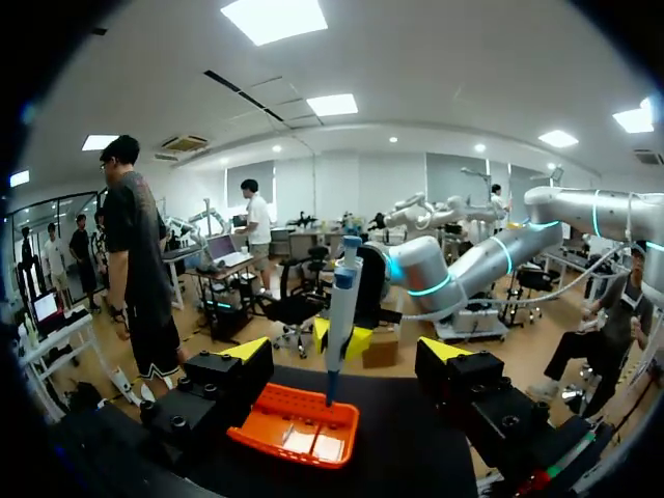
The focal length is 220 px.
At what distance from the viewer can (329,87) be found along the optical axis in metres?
1.957

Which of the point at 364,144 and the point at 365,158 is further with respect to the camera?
the point at 365,158

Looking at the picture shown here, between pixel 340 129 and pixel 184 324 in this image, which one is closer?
pixel 184 324

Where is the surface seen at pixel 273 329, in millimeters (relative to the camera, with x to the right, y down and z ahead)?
(-729, 735, 2168)

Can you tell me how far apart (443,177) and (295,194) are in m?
3.548

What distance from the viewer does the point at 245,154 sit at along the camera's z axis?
13.233 feet

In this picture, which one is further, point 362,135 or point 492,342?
point 362,135

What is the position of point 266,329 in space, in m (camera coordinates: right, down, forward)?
(-0.808, 0.737, 2.155)

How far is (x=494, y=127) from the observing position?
244.3cm

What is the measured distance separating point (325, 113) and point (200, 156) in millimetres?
2796

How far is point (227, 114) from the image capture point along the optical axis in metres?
2.208

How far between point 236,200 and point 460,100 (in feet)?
18.375

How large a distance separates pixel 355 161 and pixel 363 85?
108.42 inches

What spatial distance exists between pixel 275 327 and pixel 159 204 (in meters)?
3.842

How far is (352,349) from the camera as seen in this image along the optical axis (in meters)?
0.209

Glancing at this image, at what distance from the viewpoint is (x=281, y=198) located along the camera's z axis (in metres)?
5.179

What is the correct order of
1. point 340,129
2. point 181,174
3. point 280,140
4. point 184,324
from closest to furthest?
point 184,324 < point 340,129 < point 280,140 < point 181,174

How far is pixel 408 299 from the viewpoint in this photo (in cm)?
285.7

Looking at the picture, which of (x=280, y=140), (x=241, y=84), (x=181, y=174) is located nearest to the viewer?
(x=241, y=84)

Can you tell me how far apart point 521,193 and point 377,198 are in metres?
3.851

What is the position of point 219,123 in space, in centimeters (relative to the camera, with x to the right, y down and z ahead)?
(-182.7, -201.7, 243.2)

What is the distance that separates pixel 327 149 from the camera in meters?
4.470

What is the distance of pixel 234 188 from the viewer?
5324mm
